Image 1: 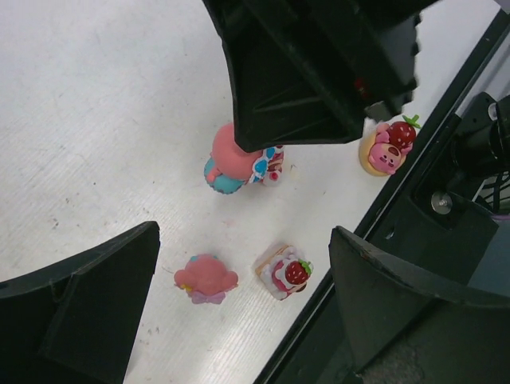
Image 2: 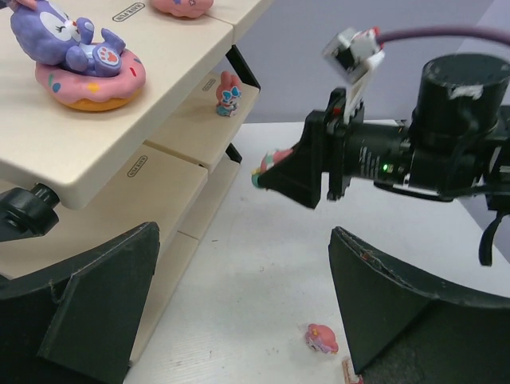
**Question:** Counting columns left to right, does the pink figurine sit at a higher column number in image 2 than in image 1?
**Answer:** yes

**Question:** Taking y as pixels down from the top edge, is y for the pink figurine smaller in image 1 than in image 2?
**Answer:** yes

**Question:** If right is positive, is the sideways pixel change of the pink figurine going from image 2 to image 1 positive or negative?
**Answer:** negative

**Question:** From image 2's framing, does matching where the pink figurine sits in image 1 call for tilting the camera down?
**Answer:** yes

